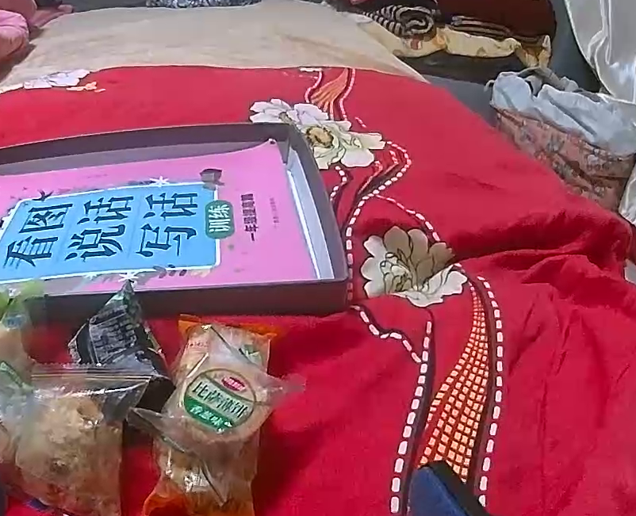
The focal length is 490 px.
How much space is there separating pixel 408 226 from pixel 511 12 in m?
1.678

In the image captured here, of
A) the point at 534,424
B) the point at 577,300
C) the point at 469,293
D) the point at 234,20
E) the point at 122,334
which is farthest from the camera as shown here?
the point at 234,20

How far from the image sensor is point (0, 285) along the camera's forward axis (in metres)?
0.262

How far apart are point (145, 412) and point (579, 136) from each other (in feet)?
4.623

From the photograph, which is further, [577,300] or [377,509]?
[577,300]

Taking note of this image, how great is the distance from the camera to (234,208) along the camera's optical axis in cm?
34.8

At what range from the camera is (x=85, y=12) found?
168.3 centimetres

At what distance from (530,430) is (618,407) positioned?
5.7 centimetres

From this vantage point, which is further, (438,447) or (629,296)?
(629,296)

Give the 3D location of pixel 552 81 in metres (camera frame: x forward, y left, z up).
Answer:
(1.447, -0.817, 0.610)

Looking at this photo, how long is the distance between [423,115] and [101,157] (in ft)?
1.200

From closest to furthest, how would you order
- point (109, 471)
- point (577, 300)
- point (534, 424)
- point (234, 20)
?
point (109, 471), point (534, 424), point (577, 300), point (234, 20)

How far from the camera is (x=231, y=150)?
41.7cm

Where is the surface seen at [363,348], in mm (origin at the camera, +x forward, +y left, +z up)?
(246, -24, -45)

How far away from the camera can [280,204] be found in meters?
0.354

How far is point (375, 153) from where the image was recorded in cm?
43.8

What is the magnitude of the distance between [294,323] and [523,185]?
0.907 feet

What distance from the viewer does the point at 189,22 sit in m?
1.186

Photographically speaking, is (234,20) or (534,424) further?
(234,20)

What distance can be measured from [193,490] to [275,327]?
0.304ft

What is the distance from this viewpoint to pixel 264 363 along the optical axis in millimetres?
212

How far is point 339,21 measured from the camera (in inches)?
48.91

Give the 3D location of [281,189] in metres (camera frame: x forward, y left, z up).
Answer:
(0.369, 0.027, 0.052)
